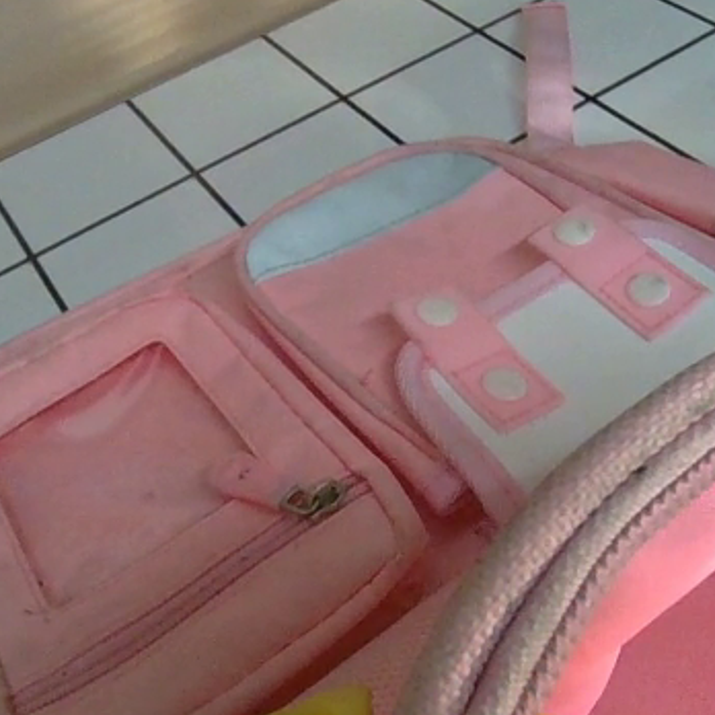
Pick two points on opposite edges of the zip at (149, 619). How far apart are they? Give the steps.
Physical size ≈ 10.6 cm
Endpoints: (16, 714), (349, 477)
Size in pixels = √((349 - 16)² + (714 - 477)²) = 409 px
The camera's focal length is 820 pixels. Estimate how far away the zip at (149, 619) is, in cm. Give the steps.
Distance from the camera = focal length × physical size / size in pixels = 820 × 10.6 / 409 = 21.3 cm
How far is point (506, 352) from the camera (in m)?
0.238
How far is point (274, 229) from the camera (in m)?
0.292
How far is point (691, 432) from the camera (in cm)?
7.5
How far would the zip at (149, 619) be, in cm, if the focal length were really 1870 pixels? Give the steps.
Distance from the camera = focal length × physical size / size in pixels = 1870 × 10.6 / 409 = 48.5 cm
